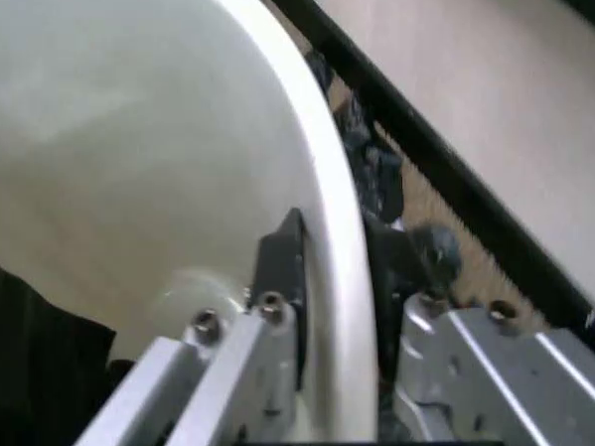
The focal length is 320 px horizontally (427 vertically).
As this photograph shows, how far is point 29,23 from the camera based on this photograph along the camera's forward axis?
5.22 inches

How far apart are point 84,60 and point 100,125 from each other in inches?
1.12

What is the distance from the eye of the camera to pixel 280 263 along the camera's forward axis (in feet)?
0.310

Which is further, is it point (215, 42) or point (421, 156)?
point (421, 156)

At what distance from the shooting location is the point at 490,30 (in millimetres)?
264

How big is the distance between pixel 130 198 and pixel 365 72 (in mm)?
314

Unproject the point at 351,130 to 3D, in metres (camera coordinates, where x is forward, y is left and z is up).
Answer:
(0.426, -0.070, 0.091)

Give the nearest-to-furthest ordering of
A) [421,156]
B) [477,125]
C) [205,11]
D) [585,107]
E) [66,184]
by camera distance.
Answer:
[205,11], [66,184], [585,107], [477,125], [421,156]

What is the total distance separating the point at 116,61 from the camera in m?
0.147

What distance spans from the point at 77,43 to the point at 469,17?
0.942ft

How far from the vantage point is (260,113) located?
12.5 centimetres

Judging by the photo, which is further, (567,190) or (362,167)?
(362,167)

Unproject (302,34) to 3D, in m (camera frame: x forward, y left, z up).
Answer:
(0.479, -0.007, 0.210)

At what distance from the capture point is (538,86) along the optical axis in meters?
0.251

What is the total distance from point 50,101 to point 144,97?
0.150 feet

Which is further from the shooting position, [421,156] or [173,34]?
[421,156]

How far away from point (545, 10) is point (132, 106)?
0.277 m

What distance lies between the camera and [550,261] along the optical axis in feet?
1.007

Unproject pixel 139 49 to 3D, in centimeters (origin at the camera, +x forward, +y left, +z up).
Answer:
(14.1, 7.0, 5.8)

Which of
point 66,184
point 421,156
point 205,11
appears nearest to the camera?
point 205,11

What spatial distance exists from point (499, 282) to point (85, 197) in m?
0.394

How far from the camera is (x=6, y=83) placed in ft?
0.472

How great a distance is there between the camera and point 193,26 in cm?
12.3
